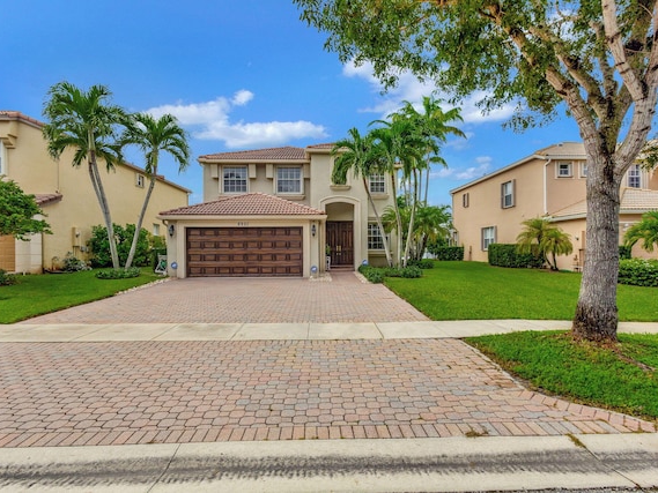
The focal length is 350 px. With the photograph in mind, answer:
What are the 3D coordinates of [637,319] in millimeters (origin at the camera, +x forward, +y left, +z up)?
(7660, -6906, -1631)

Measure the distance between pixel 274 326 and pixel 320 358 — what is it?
221 cm

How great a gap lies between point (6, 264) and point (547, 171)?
2754 centimetres

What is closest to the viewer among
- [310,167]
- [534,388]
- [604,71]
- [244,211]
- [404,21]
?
[534,388]

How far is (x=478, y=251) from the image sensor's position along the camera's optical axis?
87.1 ft

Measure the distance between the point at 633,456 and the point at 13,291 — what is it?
1576 cm

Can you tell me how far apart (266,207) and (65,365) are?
40.2ft

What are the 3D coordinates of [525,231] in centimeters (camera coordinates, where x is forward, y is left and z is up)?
(1837, -1047, 79)

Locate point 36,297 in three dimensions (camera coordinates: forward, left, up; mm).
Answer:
(10698, 8780, -1532)

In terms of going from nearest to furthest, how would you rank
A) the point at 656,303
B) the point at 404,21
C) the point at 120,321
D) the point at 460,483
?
1. the point at 460,483
2. the point at 404,21
3. the point at 120,321
4. the point at 656,303

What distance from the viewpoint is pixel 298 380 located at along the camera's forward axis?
4568 mm

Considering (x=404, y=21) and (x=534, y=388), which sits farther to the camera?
(x=404, y=21)

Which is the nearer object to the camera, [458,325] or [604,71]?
[604,71]

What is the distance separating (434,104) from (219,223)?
1390cm

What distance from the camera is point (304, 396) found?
4.11 meters

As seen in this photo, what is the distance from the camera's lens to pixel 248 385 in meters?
4.45

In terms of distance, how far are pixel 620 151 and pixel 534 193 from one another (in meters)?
17.0

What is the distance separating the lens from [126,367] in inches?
200

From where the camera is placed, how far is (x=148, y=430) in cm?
342

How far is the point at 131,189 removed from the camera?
75.1ft

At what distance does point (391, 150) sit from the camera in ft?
48.8

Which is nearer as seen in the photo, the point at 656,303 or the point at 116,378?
the point at 116,378

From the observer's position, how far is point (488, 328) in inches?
272
